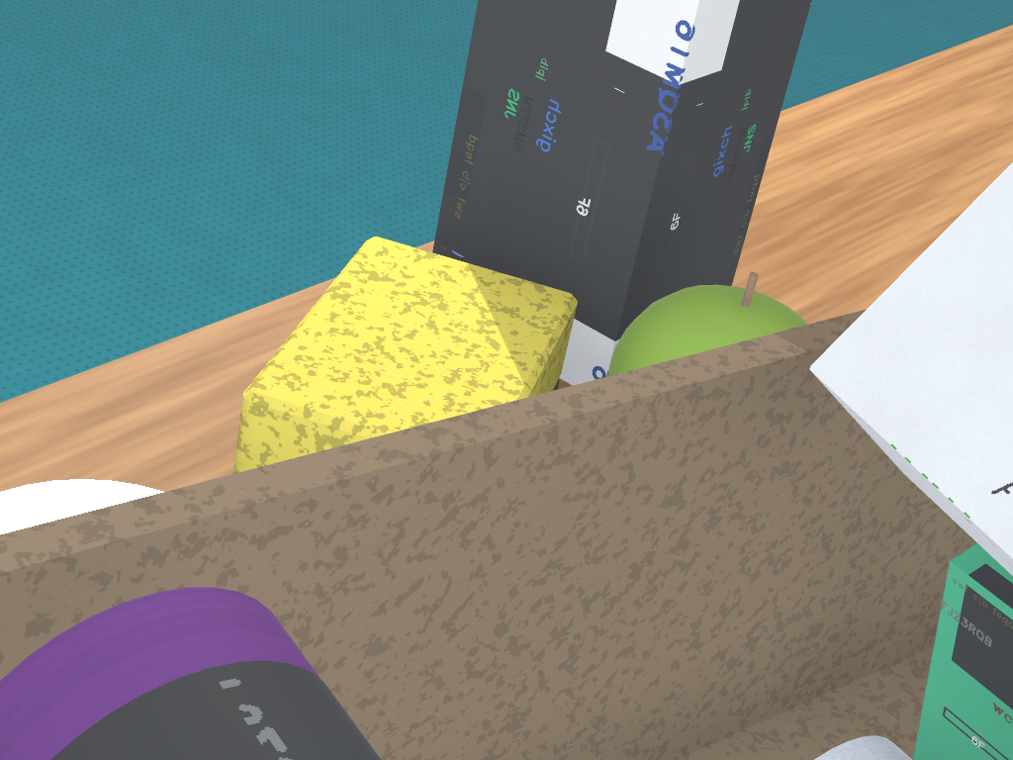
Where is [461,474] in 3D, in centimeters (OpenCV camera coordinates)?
(-0.8, 1.7, 33.7)

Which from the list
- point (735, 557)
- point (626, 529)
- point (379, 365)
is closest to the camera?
point (626, 529)

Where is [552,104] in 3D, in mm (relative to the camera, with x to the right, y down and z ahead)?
(14, -84, 560)

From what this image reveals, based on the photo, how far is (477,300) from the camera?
55.4cm

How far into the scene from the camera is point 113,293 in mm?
2141

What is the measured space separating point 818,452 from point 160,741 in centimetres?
21.7

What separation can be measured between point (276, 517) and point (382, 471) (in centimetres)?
2.2

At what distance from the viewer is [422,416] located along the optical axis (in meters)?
0.495

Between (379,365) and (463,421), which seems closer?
(463,421)

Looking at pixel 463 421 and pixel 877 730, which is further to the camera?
pixel 877 730

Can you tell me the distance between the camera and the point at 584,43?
546mm

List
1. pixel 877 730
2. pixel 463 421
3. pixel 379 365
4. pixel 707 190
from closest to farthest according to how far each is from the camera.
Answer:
1. pixel 463 421
2. pixel 877 730
3. pixel 379 365
4. pixel 707 190

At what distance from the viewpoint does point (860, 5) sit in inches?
139.80

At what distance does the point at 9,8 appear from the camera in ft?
9.159

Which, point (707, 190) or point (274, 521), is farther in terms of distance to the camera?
point (707, 190)

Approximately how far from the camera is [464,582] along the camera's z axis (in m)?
0.355

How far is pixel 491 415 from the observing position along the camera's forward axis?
0.344 metres

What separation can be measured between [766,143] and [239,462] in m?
0.208

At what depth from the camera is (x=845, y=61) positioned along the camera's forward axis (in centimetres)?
326.5

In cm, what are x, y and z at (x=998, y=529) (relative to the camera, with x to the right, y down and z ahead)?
(8.4, 2.6, 31.4)

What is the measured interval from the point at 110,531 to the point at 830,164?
545 millimetres

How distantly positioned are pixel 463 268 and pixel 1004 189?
257 mm

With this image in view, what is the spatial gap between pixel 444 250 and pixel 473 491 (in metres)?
0.274
